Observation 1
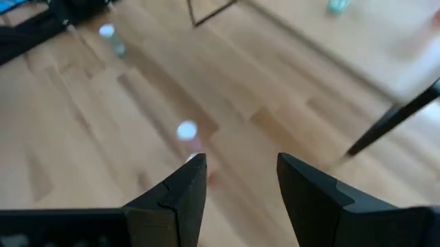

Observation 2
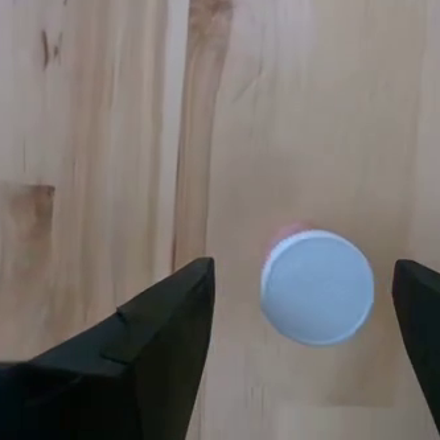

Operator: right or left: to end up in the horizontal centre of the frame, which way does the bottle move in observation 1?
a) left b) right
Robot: b
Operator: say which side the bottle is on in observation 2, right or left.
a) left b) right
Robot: b
